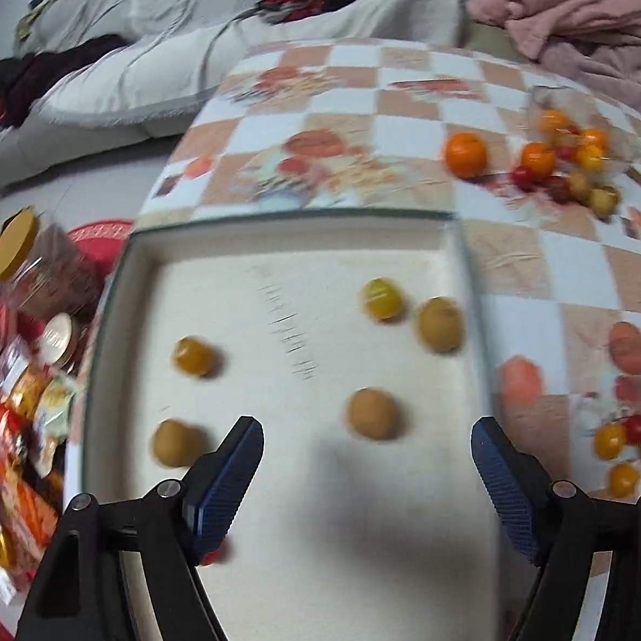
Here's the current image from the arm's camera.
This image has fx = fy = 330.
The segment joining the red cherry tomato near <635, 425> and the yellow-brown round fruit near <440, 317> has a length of 15.0 cm.
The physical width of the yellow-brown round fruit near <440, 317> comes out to 2.4 cm.
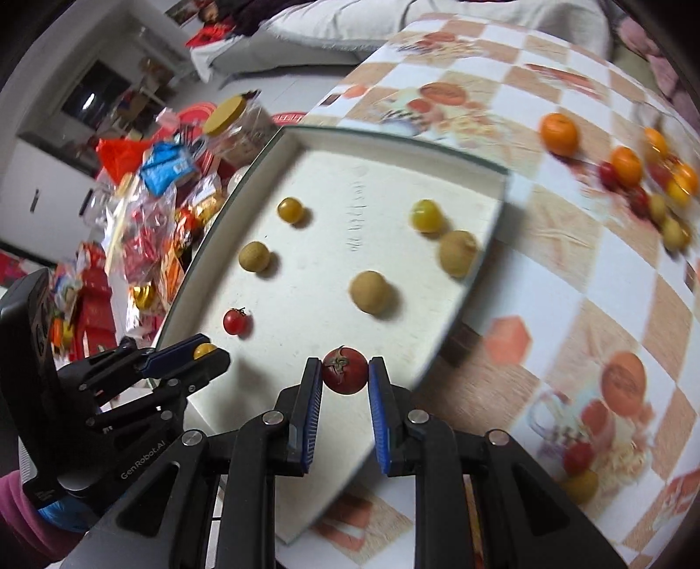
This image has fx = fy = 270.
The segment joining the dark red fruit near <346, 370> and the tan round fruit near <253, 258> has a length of 12.9 cm.
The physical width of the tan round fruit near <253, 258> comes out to 2.5 cm.
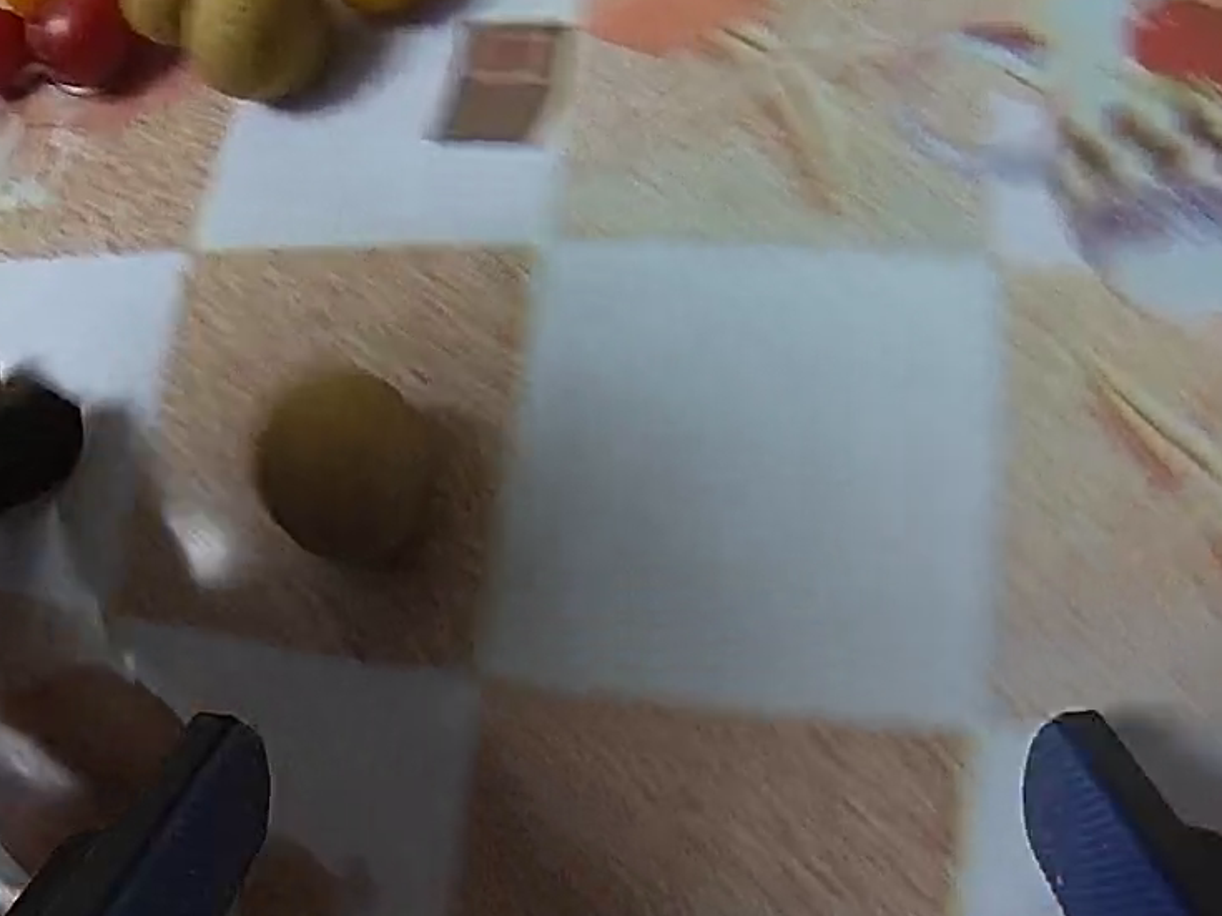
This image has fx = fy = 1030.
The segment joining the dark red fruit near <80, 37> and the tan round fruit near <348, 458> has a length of 11.3 cm.
